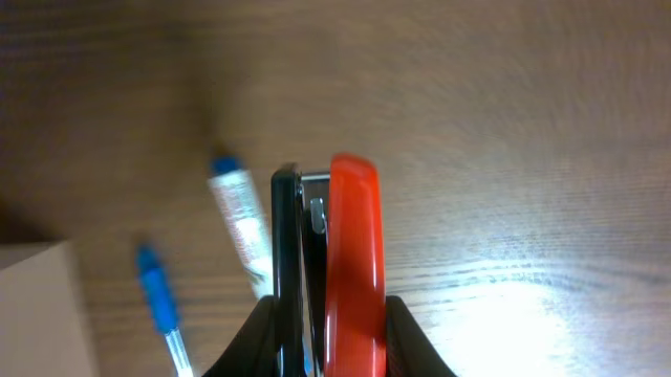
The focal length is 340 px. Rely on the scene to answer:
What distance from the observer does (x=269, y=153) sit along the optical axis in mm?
190

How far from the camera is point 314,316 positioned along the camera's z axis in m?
0.080

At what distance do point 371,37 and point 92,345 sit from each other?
254 mm

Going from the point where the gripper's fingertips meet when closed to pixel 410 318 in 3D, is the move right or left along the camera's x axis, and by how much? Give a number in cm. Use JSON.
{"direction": "right", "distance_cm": 1.8}

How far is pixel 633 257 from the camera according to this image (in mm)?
201

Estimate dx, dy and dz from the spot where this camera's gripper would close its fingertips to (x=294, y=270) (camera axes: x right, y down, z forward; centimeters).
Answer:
(-0.9, -1.6, -1.7)

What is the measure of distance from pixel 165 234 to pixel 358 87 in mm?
140

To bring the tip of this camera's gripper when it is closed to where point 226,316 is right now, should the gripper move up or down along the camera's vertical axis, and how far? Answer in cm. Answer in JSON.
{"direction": "down", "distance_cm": 4.6}

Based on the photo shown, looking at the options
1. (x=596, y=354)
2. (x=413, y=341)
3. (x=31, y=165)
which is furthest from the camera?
(x=596, y=354)

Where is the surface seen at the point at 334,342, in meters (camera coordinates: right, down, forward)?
(0.001, 0.033, 0.071)

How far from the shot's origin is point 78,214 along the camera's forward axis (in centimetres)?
19.9

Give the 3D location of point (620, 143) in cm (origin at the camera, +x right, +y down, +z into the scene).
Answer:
(16.0, -2.4, 18.8)

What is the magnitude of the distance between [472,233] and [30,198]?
0.259 metres

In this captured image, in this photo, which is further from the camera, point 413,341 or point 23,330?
point 23,330

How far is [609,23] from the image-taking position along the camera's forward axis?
6.89 inches

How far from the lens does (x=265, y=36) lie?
7.01 inches

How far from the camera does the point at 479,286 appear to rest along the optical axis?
0.206 metres

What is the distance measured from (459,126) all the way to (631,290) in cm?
14.9

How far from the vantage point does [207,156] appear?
19.1 centimetres

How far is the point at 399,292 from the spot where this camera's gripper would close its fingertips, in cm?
12.3

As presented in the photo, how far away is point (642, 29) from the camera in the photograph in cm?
17.6

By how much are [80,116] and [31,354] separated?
0.127m

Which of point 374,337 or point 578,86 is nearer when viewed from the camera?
point 374,337

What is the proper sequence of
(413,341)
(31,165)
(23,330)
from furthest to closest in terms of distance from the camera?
(31,165)
(23,330)
(413,341)

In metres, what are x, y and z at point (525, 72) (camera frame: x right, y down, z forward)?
(0.103, -0.061, 0.180)

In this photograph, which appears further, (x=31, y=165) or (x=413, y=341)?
(x=31, y=165)

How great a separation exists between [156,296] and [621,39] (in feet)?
0.961
